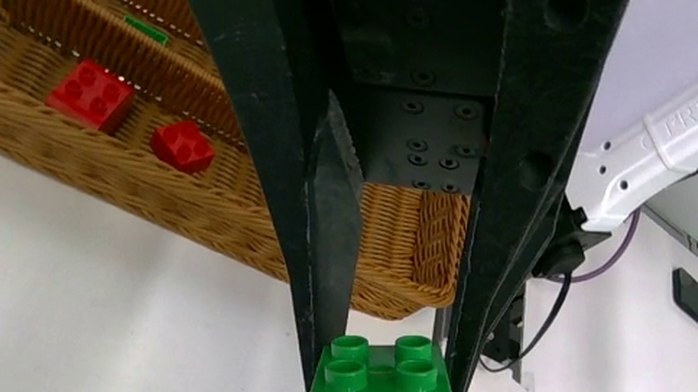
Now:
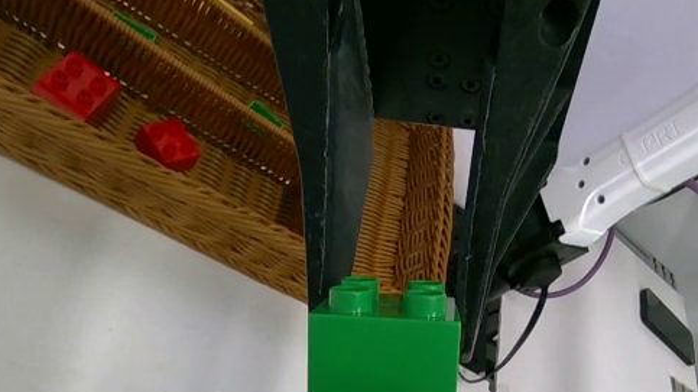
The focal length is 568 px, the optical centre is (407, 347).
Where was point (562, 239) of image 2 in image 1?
[585, 226]
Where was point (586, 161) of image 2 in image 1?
[606, 145]
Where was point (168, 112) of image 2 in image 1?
[182, 113]
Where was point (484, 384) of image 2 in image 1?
[508, 372]
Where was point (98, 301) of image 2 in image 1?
[119, 304]
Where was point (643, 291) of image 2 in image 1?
[676, 271]
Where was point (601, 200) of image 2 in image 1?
[624, 186]
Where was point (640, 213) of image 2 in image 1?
[669, 190]
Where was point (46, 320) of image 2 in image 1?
[70, 325]
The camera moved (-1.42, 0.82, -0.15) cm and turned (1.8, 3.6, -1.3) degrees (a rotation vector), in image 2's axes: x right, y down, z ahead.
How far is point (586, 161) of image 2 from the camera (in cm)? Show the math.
Same point in image 1: (606, 145)
Lens distortion: small
Corrected for the turn = (606, 145) rotated by (-1.8, -3.6, 1.3) degrees = (569, 173)
Shift in x = 569 - 586 = -17 px
Pixels from centre = 569 - 407 = 162 px
Depth = (focal length · move right - pixels from centre · move ahead) / shift = (568 · (-1.42) - 162 · (-0.15)) / (-17) = (-806.56 - (-24.3)) / (-17) = -782.26 / (-17) = 46.0 cm
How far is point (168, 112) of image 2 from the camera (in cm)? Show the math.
Same point in image 1: (182, 113)
Lens distortion: small
Corrected for the turn = (182, 113) rotated by (-1.8, -3.6, 1.3) degrees = (148, 122)
Shift in x = 148 - 168 = -20 px
Pixels from centre = 148 - 407 = -259 px
Depth = (focal length · move right - pixels from centre · move ahead) / shift = (568 · (-1.42) - (-259) · (-0.15)) / (-20) = (-806.56 - 38.85) / (-20) = -845.41 / (-20) = 42.3 cm
